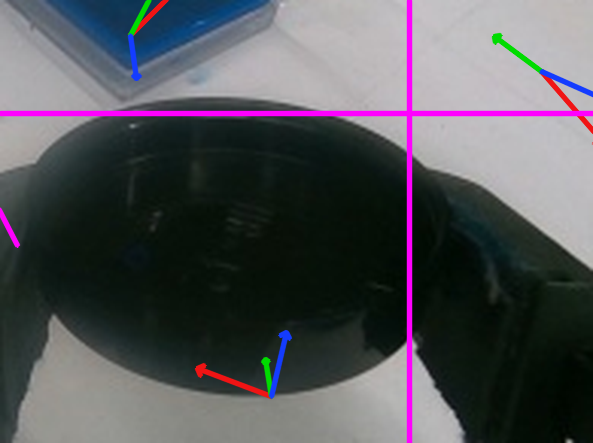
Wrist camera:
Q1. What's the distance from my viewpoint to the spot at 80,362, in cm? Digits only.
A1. 16.3

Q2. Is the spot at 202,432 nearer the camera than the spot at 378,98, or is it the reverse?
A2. spot at 202,432

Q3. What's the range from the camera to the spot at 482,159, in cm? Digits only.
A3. 27.3

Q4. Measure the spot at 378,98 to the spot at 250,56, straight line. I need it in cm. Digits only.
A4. 5.4

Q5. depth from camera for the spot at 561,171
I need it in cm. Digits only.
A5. 28.5

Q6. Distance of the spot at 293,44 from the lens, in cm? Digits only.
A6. 27.8

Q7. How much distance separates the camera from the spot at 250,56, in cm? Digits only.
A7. 26.2

